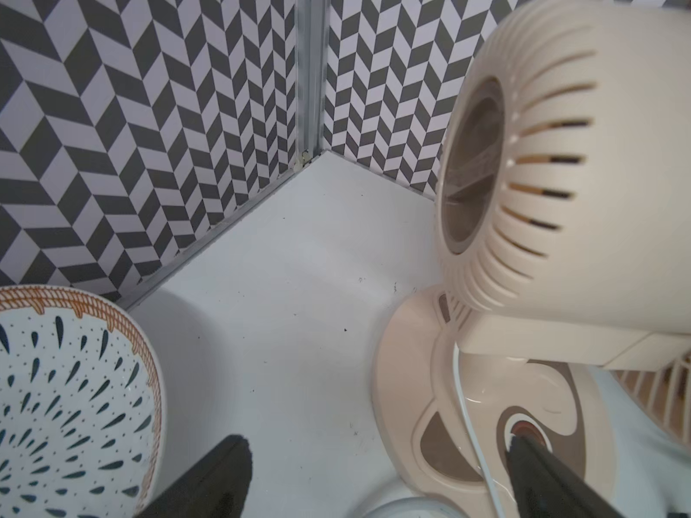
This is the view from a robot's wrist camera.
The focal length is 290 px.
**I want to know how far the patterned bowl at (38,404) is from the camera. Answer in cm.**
Its depth is about 20.2cm.

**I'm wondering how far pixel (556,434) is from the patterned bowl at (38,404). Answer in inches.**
approx 15.7in

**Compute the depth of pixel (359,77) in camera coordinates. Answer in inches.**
It's about 17.4in away.

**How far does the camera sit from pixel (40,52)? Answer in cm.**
It's about 19.9cm away.

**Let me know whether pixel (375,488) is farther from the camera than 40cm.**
No

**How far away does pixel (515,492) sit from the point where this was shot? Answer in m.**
The depth is 0.084m.

